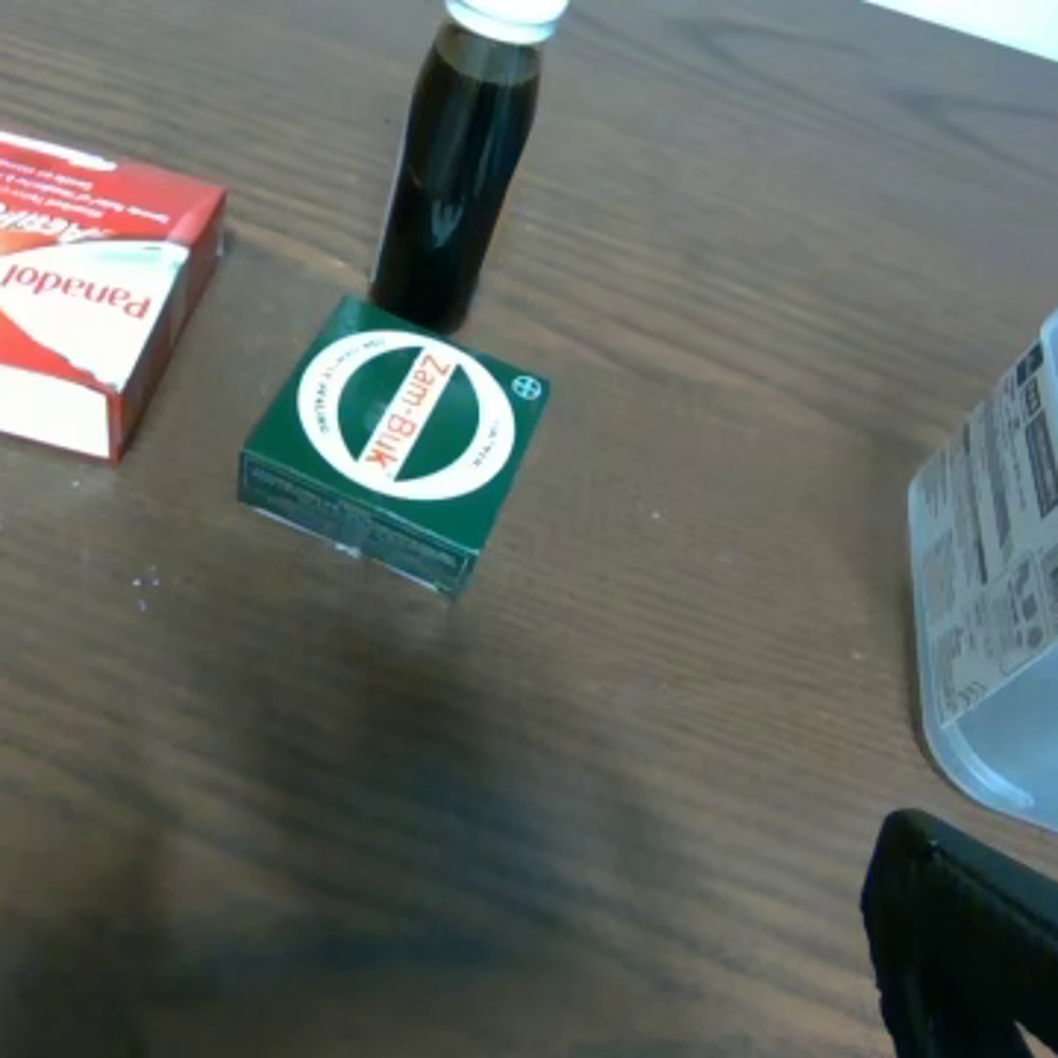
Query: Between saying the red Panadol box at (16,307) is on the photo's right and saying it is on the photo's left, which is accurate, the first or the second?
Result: the second
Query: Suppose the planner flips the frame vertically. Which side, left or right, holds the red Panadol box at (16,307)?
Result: left
